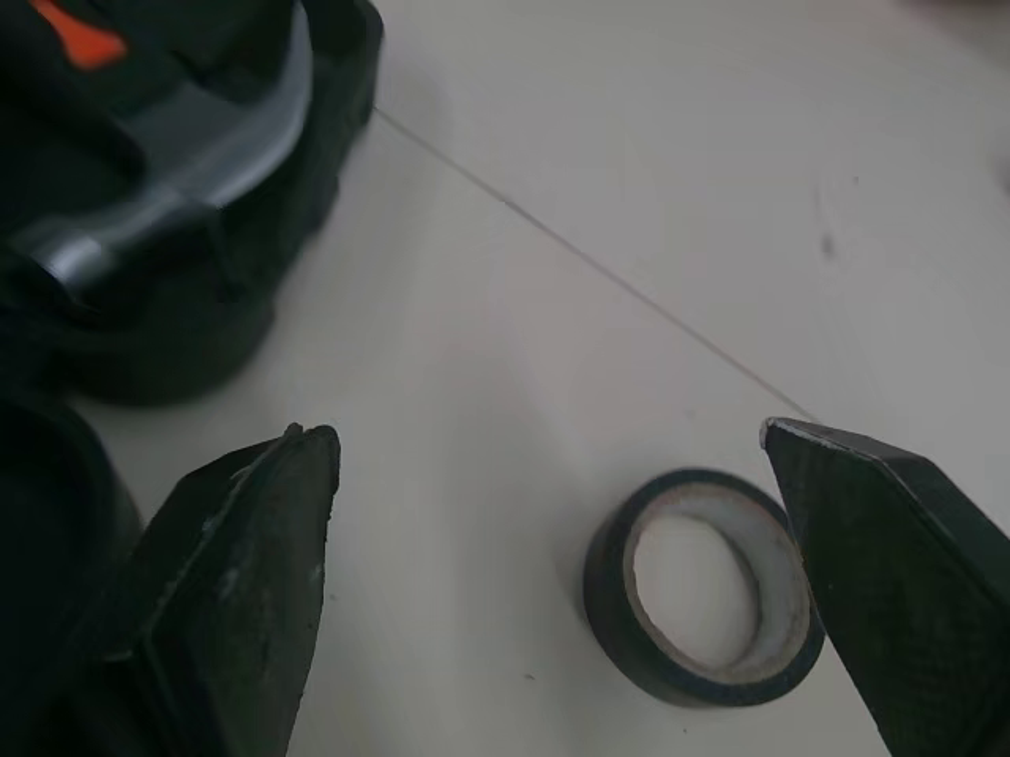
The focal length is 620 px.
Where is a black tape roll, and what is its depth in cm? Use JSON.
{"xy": [777, 587], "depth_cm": 15.0}
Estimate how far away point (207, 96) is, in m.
0.146
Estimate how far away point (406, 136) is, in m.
0.215
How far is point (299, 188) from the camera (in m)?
0.152
